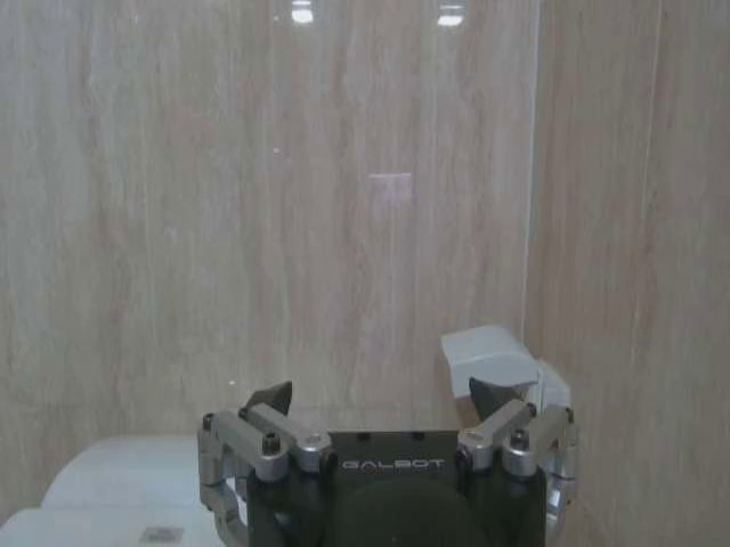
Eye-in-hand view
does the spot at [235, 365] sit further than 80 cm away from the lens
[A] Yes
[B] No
B

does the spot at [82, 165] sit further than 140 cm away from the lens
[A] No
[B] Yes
A

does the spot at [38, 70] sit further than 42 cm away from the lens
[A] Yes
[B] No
A

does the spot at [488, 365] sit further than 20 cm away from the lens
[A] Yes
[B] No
A

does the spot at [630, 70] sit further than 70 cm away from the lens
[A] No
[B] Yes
A

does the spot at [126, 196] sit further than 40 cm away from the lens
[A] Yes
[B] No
A

